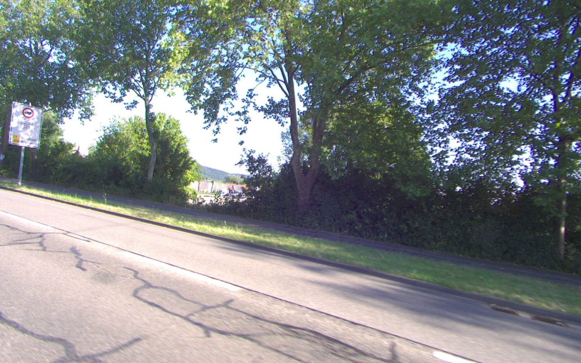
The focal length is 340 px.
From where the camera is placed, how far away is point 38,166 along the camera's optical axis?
2720 cm

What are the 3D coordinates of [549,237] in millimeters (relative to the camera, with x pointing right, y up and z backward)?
(10325, -2157, -13426)

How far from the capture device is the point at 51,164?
88.8 ft

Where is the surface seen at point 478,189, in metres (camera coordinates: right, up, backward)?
(8.56, -0.34, -15.49)

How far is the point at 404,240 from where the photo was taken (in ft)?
51.1

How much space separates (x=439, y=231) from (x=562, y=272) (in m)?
4.64

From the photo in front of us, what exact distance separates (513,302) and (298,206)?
12288 mm

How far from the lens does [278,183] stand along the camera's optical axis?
773 inches

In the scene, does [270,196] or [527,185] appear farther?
[270,196]

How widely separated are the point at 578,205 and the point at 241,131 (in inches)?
592

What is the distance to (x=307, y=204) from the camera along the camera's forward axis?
18.2 metres

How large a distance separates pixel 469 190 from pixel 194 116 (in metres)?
12.8

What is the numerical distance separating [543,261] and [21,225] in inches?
703

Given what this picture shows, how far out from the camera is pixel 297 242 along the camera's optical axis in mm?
11397

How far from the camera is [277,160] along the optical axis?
55.0 metres

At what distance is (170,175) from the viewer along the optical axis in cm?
2723

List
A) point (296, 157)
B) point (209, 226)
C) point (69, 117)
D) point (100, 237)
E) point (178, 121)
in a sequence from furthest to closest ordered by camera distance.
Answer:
point (178, 121) > point (69, 117) > point (296, 157) > point (209, 226) > point (100, 237)

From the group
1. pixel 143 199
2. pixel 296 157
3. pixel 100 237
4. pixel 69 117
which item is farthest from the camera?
pixel 69 117

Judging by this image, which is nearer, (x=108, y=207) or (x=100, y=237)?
(x=100, y=237)

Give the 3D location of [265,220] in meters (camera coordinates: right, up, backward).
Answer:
(-1.37, -2.07, -18.47)

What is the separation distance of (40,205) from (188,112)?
6802 mm

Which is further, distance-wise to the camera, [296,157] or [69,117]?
[69,117]

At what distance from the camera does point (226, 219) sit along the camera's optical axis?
17642 millimetres
